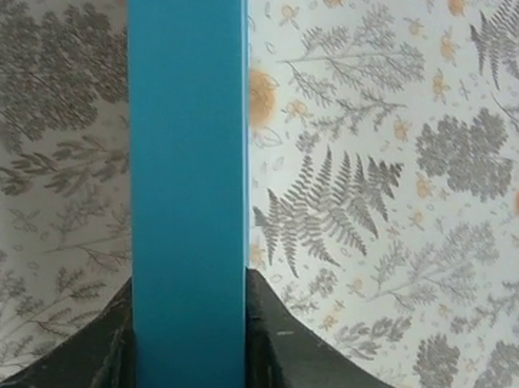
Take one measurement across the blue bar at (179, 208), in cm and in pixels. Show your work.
True size ≈ 1.7 cm
Edge pixels: (132, 209), (246, 208)
Size in the image = √((246 - 132)² + (209 - 208)²) = 114 px
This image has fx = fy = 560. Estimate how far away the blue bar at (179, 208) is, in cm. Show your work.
Depth = focal length × true size / size in the image = 560 × 1.7 / 114 = 8.4 cm
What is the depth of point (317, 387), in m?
0.073
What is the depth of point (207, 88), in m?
0.083
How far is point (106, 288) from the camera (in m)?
0.398
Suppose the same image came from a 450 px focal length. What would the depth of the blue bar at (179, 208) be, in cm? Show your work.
Depth = focal length × true size / size in the image = 450 × 1.7 / 114 = 6.7 cm
